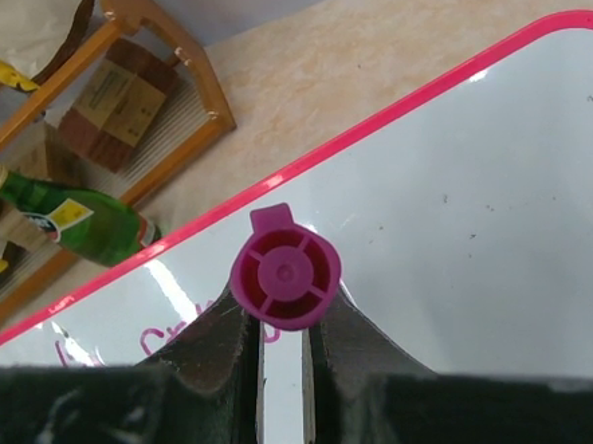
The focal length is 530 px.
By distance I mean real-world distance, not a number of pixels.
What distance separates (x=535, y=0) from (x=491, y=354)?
354mm

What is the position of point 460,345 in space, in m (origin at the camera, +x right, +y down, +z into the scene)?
(0.063, 0.047, 0.202)

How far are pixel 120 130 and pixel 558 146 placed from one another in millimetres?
542

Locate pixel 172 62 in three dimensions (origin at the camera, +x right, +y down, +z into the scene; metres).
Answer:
(-0.158, -0.203, 0.659)

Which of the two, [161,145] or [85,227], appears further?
[161,145]

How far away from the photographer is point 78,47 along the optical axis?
1.726ft

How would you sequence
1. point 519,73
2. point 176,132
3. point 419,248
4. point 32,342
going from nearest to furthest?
point 519,73
point 419,248
point 32,342
point 176,132

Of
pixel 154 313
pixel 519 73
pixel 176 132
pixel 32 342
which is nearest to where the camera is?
pixel 519 73

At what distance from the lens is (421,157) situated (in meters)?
0.193

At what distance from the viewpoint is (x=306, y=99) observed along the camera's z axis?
0.537 metres

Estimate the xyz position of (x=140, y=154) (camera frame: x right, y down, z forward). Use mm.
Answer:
(-193, -83, 647)

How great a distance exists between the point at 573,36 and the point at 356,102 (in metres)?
0.333

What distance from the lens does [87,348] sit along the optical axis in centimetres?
26.6

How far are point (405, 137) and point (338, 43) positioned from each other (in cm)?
38.5

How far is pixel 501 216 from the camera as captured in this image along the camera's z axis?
0.189 m

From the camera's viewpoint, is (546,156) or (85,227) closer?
(546,156)

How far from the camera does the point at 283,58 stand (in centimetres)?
58.7

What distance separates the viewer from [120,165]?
0.643 meters

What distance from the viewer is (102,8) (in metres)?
0.490

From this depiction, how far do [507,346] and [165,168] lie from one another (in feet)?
1.552

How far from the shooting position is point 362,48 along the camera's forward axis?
0.521 meters

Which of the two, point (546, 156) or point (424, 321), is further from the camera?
point (424, 321)

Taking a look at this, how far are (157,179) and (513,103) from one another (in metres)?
0.483
